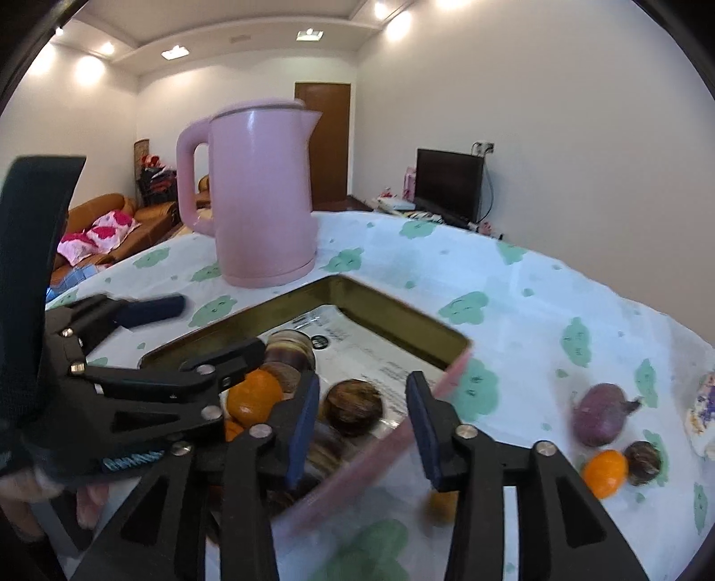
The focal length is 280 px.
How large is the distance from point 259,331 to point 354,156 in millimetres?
4225

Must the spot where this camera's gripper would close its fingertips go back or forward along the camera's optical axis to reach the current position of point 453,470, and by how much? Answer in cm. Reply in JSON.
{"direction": "back", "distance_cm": 6.5}

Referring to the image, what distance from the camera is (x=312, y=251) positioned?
36.6 centimetres

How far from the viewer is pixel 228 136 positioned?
0.236m

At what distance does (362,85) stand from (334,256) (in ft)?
13.425

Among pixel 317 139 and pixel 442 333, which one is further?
pixel 317 139

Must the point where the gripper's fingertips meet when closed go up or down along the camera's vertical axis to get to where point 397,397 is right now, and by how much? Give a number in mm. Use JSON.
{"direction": "down", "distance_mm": 29}

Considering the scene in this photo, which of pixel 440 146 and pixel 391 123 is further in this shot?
pixel 391 123

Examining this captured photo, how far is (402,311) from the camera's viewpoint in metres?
0.223

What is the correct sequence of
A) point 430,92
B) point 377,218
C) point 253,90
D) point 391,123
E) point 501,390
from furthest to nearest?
1. point 253,90
2. point 391,123
3. point 430,92
4. point 377,218
5. point 501,390

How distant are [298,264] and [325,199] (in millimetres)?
4175

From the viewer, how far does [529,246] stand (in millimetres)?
1291

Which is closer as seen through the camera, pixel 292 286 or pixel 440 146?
pixel 292 286

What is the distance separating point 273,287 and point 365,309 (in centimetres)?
13.5

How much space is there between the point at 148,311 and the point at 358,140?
4.151 m

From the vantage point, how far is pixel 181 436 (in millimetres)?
66

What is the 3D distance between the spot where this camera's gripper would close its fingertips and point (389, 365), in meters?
0.094

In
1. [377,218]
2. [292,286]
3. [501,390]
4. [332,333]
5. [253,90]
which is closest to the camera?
[501,390]

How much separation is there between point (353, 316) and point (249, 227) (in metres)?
0.160

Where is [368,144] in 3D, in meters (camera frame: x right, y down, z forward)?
(0.102, -2.167, 3.171)

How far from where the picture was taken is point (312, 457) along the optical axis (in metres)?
0.115

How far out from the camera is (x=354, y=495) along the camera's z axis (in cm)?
12.2

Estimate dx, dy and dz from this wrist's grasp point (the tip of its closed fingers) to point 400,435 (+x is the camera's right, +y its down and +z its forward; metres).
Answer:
(0.019, 0.030, 0.002)

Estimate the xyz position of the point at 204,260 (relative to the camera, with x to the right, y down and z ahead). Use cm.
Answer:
(-24.7, -7.5, 37.9)

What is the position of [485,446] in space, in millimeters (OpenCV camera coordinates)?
(36, 41, 67)

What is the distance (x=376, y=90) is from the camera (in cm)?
264.5

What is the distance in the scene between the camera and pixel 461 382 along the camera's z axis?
0.680 ft
